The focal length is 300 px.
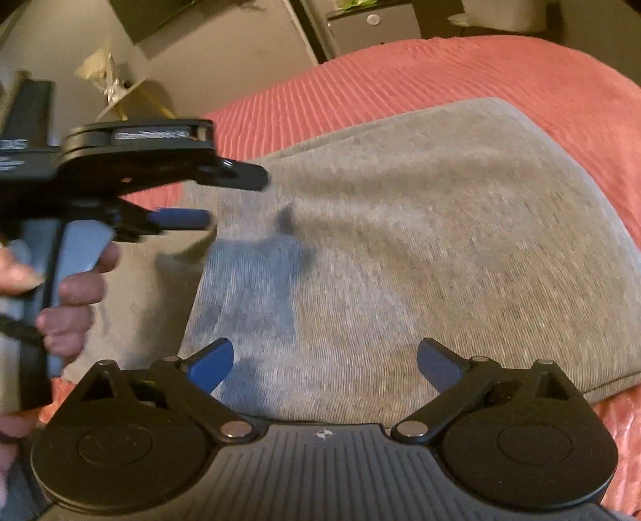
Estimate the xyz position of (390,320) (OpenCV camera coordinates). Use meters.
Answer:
(0.031, 0.025, 0.153)

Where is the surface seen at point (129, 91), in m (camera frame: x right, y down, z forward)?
(-1.496, -1.337, 1.505)

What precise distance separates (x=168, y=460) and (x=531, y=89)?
1.481 feet

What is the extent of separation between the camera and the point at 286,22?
1.314m

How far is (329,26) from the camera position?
108.3 cm

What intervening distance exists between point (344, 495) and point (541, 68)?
21.03 inches

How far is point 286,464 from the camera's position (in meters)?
0.047

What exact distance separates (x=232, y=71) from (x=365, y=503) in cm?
218.6

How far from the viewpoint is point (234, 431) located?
5.5cm

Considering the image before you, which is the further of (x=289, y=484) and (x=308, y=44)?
(x=308, y=44)

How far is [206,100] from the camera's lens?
1739 millimetres

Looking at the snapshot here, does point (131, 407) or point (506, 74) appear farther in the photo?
point (506, 74)

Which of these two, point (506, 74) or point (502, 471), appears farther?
point (506, 74)

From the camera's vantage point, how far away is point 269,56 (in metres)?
1.507

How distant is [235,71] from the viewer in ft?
5.192

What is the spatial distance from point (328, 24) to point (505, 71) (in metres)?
1.229

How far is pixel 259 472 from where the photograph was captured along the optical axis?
0.144 feet
